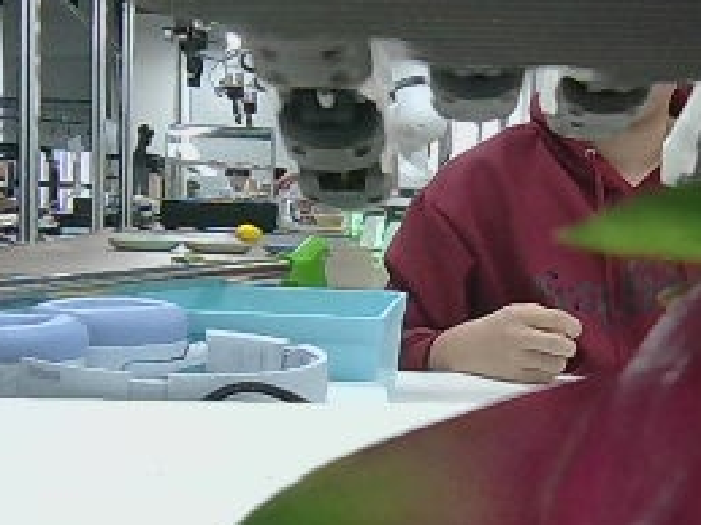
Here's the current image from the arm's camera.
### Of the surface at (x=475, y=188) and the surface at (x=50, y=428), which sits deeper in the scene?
The surface at (x=475, y=188)

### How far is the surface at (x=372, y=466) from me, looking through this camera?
Approximately 135 millimetres

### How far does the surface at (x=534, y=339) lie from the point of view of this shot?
Approximately 1208 millimetres

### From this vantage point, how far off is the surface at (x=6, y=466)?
Approximately 454 millimetres

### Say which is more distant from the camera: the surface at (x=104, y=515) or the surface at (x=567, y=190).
The surface at (x=567, y=190)

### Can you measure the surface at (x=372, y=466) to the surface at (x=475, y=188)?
Approximately 1403 millimetres

